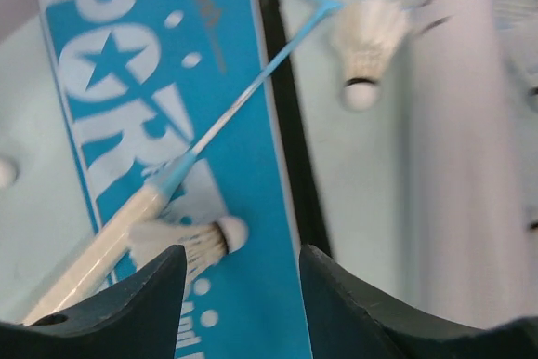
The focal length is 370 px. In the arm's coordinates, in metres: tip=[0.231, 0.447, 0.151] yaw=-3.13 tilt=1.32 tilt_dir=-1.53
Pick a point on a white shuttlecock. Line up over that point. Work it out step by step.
White shuttlecock: at (372, 25)
Going straight down, the gripper lands at: (266, 308)
Gap right in the picture: about 0.098 m
Gap up in the picture: about 0.216 m
Picture right, in the arm's axes = (cos(yaw), sin(yaw)) = (cos(-3.13), sin(-3.13)) = (-1.000, -0.012)
Picture up, in the arm's axes = (-sin(yaw), cos(yaw)) = (0.012, -1.000)
Move = gap right * picture right + gap up * picture up = 0.098 * (-1.000, -0.012) + 0.216 * (0.012, -1.000) = (-0.095, -0.217) m
New position = tip + move = (0.231, 0.447) + (-0.095, -0.217) = (0.136, 0.230) m
Distance to move = sqrt((-0.095)^2 + (-0.217)^2) = 0.237 m
Lined up before the move (within 0.02 m)? 0.237 >= 0.02, so no
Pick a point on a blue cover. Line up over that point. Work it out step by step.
Blue cover: at (152, 61)
Going straight down, the gripper lands at: (266, 308)
Gap right in the picture: about -0.104 m
Gap up in the picture: about 0.239 m
Picture right, in the arm's axes = (cos(yaw), sin(yaw)) = (cos(-3.13), sin(-3.13)) = (-1.000, -0.012)
Picture up, in the arm's axes = (-sin(yaw), cos(yaw)) = (0.012, -1.000)
Move = gap right * picture right + gap up * picture up = -0.104 * (-1.000, -0.012) + 0.239 * (0.012, -1.000) = (0.107, -0.238) m
New position = tip + move = (0.231, 0.447) + (0.107, -0.238) = (0.338, 0.209) m
Distance to move = sqrt(0.107^2 + (-0.238)^2) = 0.261 m
Lined up before the move (within 0.02 m)? 0.261 >= 0.02, so no
